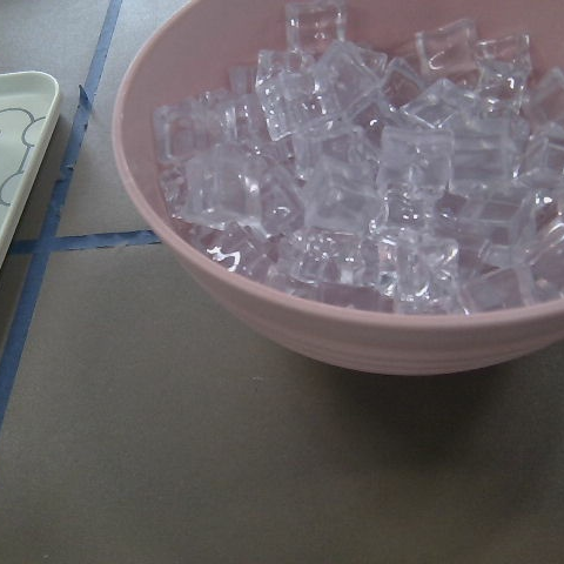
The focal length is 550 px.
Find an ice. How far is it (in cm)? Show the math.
Pixel: (316, 22)
Opposite edges: (287, 27), (344, 27)
Size in pixels = 344 - 287 = 57 px
Physical size ≈ 2.6 cm
Distance = focal length * physical size / size in pixels = 550 * 2.6 / 57 = 25.1 cm
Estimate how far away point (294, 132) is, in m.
0.215
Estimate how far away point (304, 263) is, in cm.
18.1
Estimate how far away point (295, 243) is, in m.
0.186
